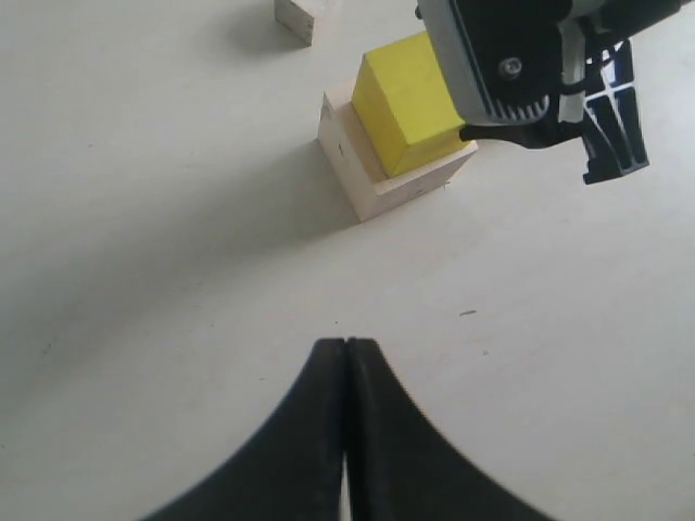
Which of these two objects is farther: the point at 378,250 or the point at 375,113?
the point at 378,250

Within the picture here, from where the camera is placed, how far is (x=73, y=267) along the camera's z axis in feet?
1.29

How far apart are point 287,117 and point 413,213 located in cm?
12.9

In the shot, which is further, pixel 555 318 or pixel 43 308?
pixel 555 318

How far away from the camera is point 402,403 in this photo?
0.290 ft

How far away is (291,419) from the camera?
82 millimetres

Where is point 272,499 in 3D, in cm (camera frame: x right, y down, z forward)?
(-0.8, 3.0, 6.1)

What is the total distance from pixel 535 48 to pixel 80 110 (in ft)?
1.20

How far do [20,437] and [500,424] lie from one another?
0.34 metres

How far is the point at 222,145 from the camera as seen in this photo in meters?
0.42

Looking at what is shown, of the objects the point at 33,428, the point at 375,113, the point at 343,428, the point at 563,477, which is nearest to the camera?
the point at 343,428

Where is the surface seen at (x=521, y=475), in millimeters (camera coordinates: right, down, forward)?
(129, 175, 395)

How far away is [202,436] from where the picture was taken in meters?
0.38

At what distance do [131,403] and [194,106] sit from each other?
0.23 meters

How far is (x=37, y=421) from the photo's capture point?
1.206 ft

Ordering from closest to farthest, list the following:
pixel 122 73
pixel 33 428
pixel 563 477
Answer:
1. pixel 33 428
2. pixel 563 477
3. pixel 122 73

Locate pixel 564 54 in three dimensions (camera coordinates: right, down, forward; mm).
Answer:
(71, -58, 174)

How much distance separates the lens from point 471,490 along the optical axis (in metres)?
0.07

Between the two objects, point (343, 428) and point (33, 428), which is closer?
point (343, 428)

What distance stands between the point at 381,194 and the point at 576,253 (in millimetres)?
190

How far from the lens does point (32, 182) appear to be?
402mm

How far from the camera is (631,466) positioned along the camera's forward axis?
405mm

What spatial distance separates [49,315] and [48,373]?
0.133ft
